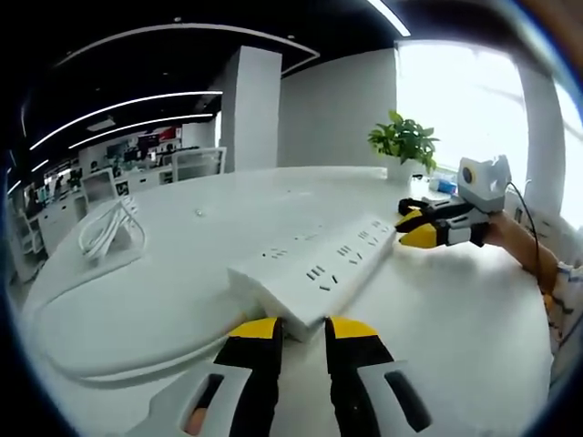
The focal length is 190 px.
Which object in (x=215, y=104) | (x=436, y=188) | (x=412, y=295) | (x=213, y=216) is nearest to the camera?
(x=412, y=295)

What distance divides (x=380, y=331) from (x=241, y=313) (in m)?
0.11

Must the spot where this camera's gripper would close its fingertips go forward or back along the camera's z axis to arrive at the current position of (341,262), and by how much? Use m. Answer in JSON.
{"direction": "forward", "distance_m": 0.028}

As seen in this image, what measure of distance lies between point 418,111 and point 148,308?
8.421ft

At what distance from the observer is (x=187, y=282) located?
156 mm

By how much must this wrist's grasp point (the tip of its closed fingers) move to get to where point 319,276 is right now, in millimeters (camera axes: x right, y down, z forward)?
(16, -16, 4)

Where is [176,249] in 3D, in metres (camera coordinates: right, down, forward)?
(-0.152, 0.028, 0.201)

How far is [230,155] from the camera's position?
2.46 meters

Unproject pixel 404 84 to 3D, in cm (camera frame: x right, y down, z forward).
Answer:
(128.7, -175.2, 159.0)

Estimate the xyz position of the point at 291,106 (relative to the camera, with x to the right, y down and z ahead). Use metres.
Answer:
(-0.145, -2.161, 2.967)

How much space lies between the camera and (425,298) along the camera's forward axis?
0.486ft

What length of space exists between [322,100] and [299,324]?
3.15 meters

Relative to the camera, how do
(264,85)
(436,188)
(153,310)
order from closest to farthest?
1. (153,310)
2. (436,188)
3. (264,85)

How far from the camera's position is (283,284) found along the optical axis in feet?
0.38

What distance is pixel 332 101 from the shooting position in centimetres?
236.4

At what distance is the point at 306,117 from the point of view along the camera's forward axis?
9.187ft

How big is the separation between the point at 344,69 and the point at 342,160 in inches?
57.01

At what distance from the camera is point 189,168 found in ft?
4.01

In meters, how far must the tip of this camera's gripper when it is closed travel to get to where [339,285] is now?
0.03

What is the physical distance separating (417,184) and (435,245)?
800 mm

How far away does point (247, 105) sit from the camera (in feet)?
7.28

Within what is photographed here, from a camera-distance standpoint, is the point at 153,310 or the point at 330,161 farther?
the point at 330,161

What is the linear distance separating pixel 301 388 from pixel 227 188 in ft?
1.65

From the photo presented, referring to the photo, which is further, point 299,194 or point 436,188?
point 436,188

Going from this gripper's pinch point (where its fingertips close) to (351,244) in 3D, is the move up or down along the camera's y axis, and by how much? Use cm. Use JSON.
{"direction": "up", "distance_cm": 3.4}

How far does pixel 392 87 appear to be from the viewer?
1693mm

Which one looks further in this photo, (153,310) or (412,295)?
(412,295)
